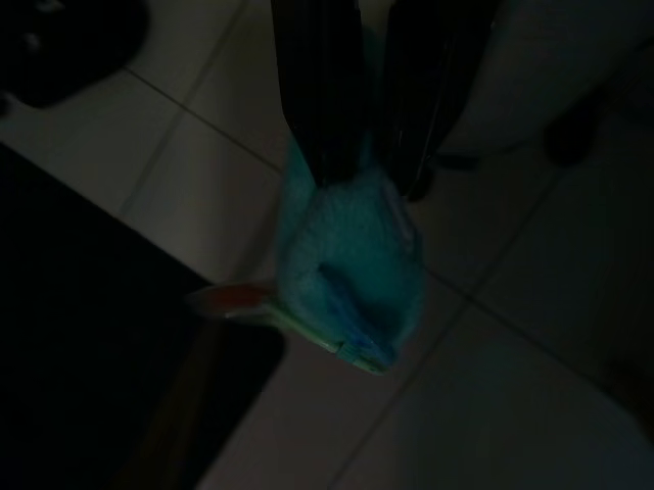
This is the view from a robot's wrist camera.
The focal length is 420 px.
Operator: Taking 7 centimetres as the threshold, is the fuzzy turquoise keychain at (347,270) beyond it from the camera? Reply YES or NO.
Robot: YES
Operator: Is the spot at (373,429) or the spot at (337,299) the nearer one?
Robot: the spot at (337,299)
Operator: What depth does the camera see the spot at (376,193) at? Write numbers in words.
Robot: nine centimetres
Operator: How far back is the spot at (127,117) relative to the spot at (471,302), as seen by the camera? Write numbers in words.
Robot: sixteen centimetres
